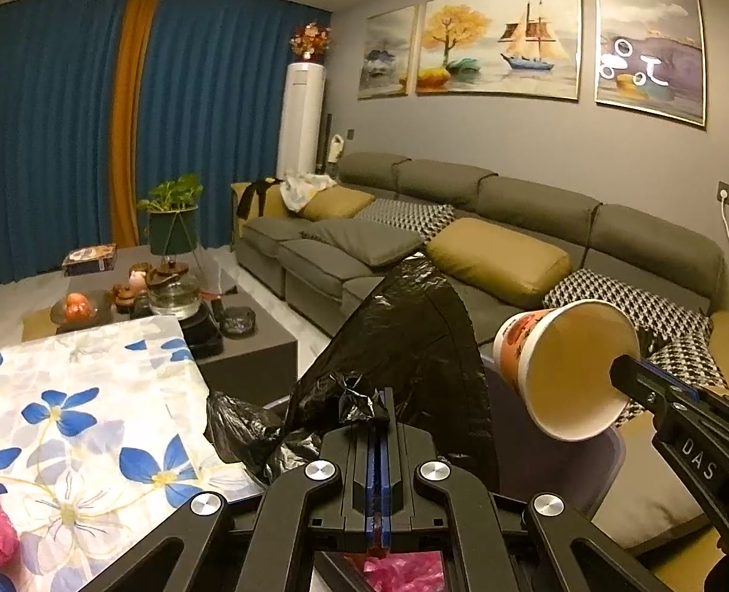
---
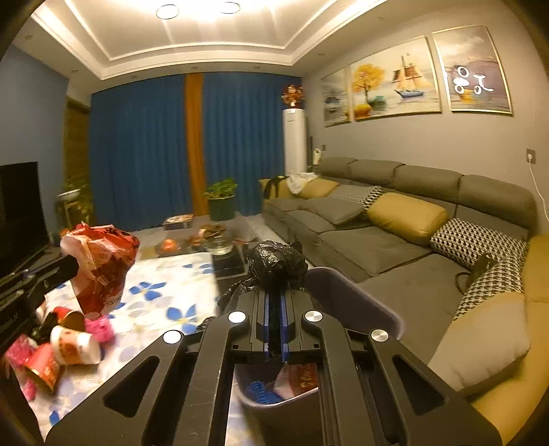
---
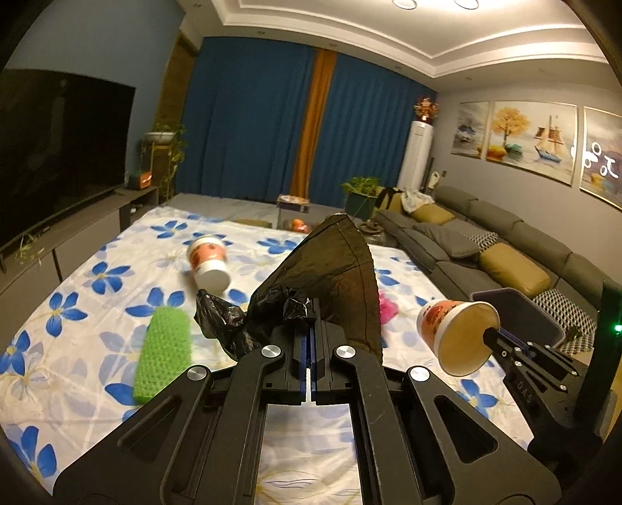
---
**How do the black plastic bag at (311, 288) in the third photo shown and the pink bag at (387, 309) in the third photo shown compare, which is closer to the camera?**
The black plastic bag

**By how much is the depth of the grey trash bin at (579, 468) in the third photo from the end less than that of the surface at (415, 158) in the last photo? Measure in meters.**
2.70 m

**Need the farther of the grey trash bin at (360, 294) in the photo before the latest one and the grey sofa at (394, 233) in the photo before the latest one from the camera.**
The grey sofa

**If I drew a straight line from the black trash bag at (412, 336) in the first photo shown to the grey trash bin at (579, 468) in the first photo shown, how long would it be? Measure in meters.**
About 0.25 m

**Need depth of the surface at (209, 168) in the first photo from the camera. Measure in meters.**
About 2.88 m

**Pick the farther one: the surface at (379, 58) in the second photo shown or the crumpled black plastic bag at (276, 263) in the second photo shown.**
The surface at (379, 58) in the second photo shown

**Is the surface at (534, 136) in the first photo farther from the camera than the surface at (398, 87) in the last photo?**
No

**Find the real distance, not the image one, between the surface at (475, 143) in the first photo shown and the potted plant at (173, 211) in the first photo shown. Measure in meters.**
About 1.74 m

